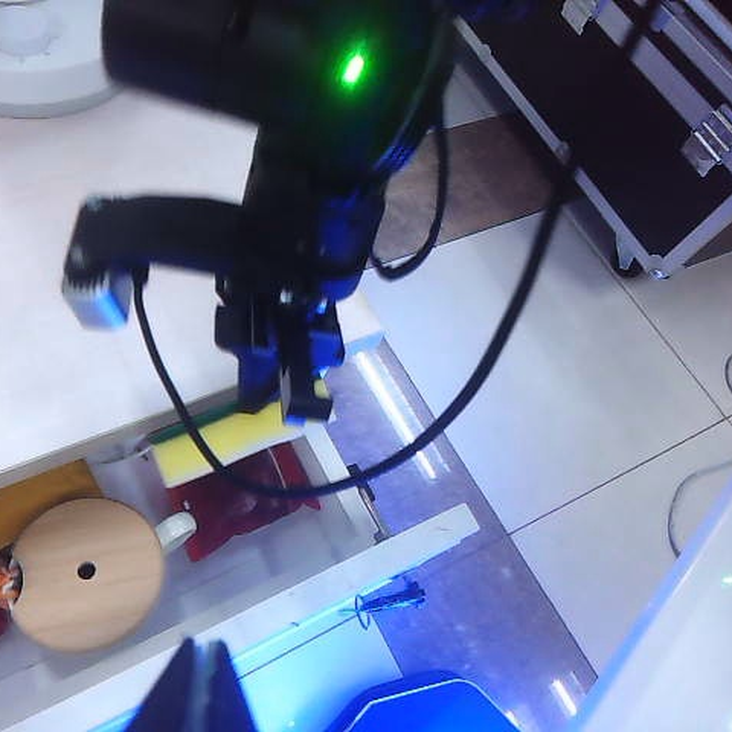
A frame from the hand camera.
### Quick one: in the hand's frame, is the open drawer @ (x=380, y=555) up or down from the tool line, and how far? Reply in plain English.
The up/down move of the end effector in its own frame that lines it up with the open drawer @ (x=380, y=555) is 10.4 inches down.

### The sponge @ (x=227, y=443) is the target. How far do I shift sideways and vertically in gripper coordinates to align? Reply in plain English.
The alignment correction needed for the sponge @ (x=227, y=443) in the gripper's own frame is 0.7 inches left and 5.7 inches down.

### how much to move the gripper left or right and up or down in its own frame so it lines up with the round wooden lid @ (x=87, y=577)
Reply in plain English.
In gripper coordinates, pointing the fingers straight at the round wooden lid @ (x=87, y=577) calls for a shift of 4.6 inches left and 10.8 inches down.

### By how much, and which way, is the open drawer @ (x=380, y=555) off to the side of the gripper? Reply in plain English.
The left-right offset of the open drawer @ (x=380, y=555) with respect to the end effector is 3.2 inches right.

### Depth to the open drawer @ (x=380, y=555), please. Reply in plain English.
Along the camera's viewing axis, the open drawer @ (x=380, y=555) is 18.7 inches out.

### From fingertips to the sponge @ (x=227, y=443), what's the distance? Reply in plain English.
Distance from the fingertips to the sponge @ (x=227, y=443): 11.5 inches.

